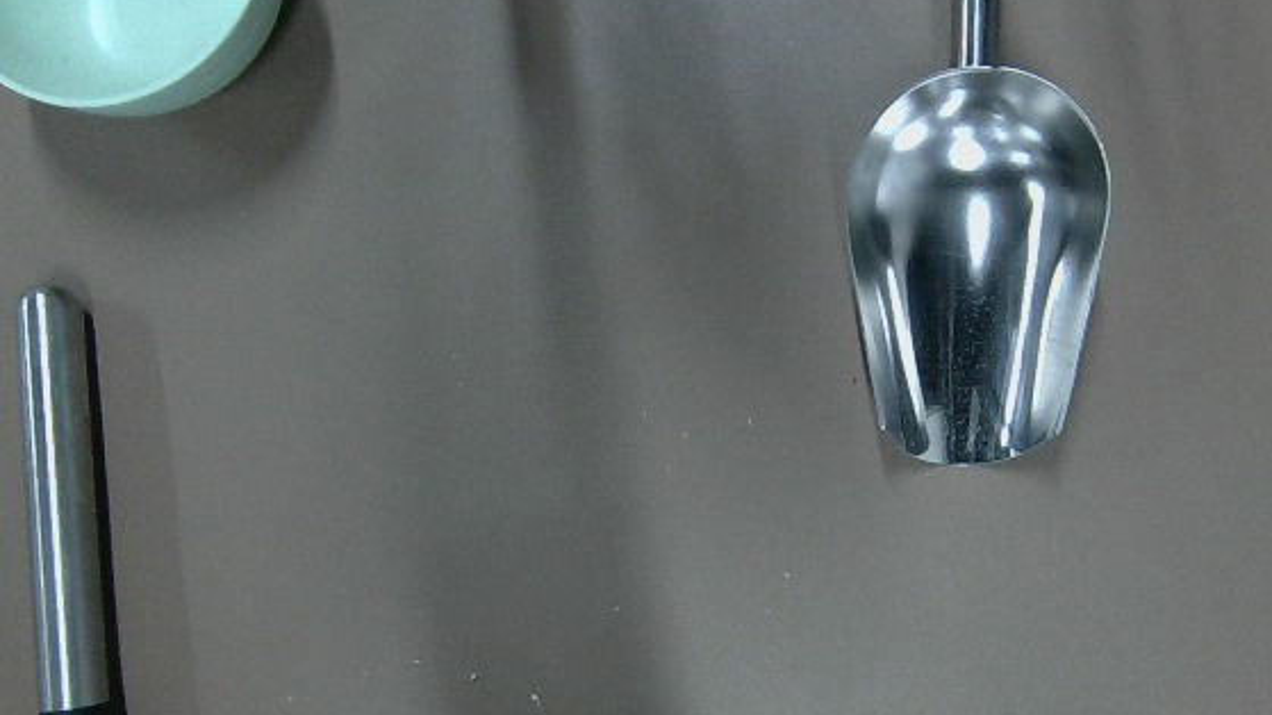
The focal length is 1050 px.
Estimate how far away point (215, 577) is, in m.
0.44
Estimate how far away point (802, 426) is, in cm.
42.8
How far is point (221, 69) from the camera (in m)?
0.41
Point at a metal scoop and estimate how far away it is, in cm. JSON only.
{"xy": [979, 178], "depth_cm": 39.3}
